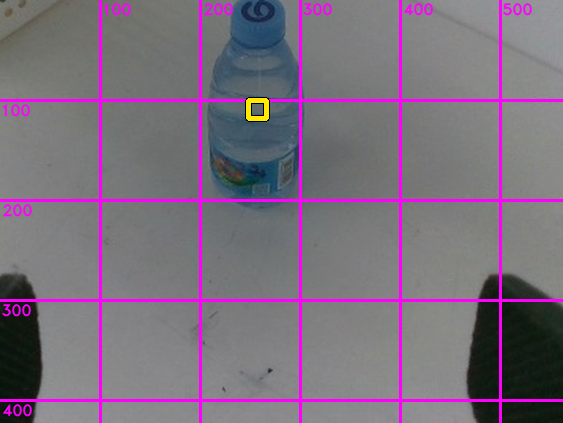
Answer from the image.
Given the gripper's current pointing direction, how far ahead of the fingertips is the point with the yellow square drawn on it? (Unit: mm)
About 319 millimetres.
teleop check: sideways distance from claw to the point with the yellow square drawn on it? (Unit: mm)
Roughly 17 millimetres right for the point with the yellow square drawn on it.
